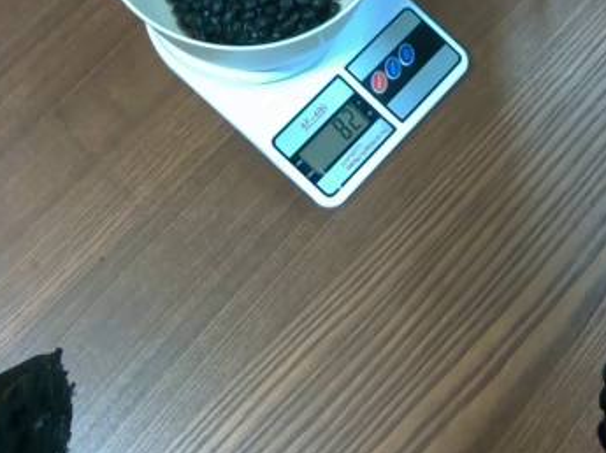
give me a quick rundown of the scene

A white digital scale sits on a brown wood-grain surface near the top of the view, with a pale bowl of small, dark, shiny pieces on it. Most of the surface is clear, and dark parts poke in at the lower left and right edges.

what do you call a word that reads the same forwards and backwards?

A palindrome

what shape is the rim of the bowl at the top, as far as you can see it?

Rounded, like part of a circle

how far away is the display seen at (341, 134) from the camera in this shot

38.1 cm.

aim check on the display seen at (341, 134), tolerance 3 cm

No.

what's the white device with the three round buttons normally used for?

It's a kitchen scale, normally used for weighing food and ingredients.

